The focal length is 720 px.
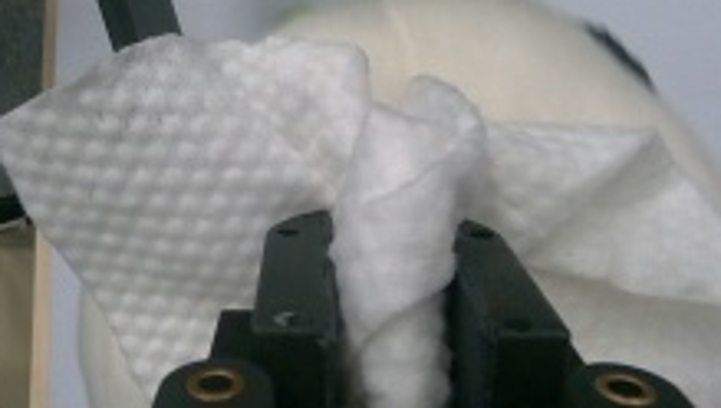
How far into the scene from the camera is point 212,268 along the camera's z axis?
0.393 feet

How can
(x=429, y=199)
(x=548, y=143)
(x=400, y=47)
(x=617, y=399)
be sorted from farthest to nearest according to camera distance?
1. (x=400, y=47)
2. (x=548, y=143)
3. (x=429, y=199)
4. (x=617, y=399)

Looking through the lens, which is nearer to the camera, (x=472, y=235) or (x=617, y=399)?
(x=617, y=399)

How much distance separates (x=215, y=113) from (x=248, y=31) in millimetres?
246

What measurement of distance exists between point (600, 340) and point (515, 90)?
5.2 cm

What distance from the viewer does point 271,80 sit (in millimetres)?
115

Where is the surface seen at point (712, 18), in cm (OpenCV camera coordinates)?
(16.6, -8.8, 35.3)

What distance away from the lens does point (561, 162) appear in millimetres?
116

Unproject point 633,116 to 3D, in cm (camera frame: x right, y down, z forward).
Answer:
(5.0, -1.6, 13.5)

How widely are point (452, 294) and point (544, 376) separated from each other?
1.8 cm

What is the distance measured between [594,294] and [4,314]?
1.076 ft

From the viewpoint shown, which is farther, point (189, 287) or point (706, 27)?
point (706, 27)

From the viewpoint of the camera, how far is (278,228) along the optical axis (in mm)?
106

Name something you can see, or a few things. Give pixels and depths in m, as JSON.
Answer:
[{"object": "bunched white wipe", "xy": [400, 251], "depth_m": 0.090}]

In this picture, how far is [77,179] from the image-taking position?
115 millimetres

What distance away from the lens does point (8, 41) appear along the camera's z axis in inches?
48.78

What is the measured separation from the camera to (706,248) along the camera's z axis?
0.385ft

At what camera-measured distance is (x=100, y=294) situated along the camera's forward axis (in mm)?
124
